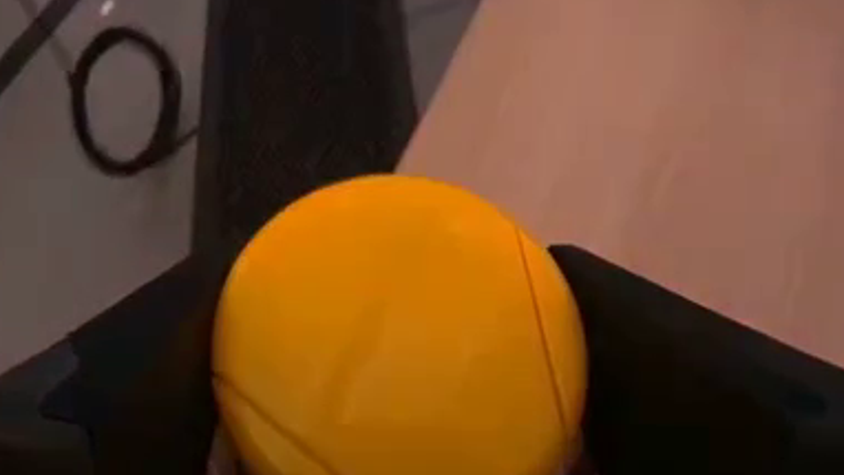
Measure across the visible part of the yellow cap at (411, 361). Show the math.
Physical size ~ 4.5 cm
Opposite edges: (213, 361), (584, 361)
Apparent size = 584 - 213 = 371 px
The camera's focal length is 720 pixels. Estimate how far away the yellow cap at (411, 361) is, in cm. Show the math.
Distance from the camera = focal length * physical size / apparent size = 720 * 4.5 / 371 = 8.7 cm
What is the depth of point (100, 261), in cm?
142.7
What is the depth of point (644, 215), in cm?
24.4
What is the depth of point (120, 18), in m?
1.777
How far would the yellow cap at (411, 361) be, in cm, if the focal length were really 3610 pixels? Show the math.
Distance from the camera = focal length * physical size / apparent size = 3610 * 4.5 / 371 = 43.8 cm
